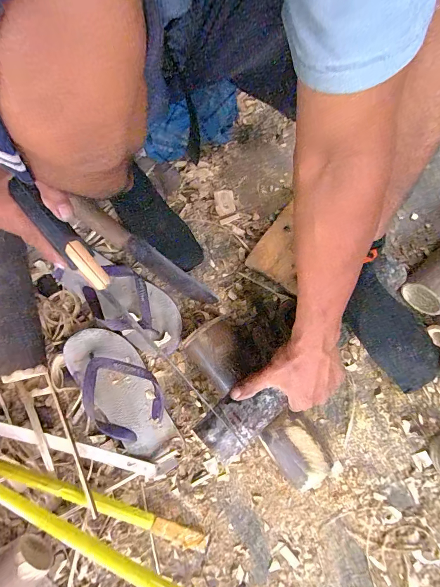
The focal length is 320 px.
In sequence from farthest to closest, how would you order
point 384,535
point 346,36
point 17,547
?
point 384,535
point 17,547
point 346,36

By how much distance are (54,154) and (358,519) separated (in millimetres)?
601

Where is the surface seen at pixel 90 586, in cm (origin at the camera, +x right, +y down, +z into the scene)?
(-19.1, 43.2, 47.9)

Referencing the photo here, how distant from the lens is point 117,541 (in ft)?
1.61

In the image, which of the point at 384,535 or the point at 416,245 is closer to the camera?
the point at 384,535

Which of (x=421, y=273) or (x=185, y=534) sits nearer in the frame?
(x=185, y=534)

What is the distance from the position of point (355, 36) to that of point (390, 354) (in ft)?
1.22

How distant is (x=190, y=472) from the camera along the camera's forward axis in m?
0.51

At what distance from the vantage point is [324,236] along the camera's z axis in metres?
0.32

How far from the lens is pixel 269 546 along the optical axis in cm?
48.8

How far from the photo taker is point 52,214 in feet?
1.12

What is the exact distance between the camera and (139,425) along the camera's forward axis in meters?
0.51

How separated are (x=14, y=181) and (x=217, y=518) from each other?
529 millimetres

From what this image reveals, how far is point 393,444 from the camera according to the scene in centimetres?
51.5

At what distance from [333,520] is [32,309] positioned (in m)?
0.58

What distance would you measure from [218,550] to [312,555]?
0.460 feet

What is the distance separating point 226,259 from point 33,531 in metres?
0.51

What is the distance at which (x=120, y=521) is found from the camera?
49.1 cm

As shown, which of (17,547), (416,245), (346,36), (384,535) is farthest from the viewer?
(416,245)

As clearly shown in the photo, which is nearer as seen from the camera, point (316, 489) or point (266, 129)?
point (316, 489)

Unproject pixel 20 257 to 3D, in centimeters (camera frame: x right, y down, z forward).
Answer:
(-33.5, -6.0, 54.6)

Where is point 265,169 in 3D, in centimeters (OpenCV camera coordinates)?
(8.7, -23.8, 62.1)

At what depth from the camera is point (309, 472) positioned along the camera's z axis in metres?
0.46
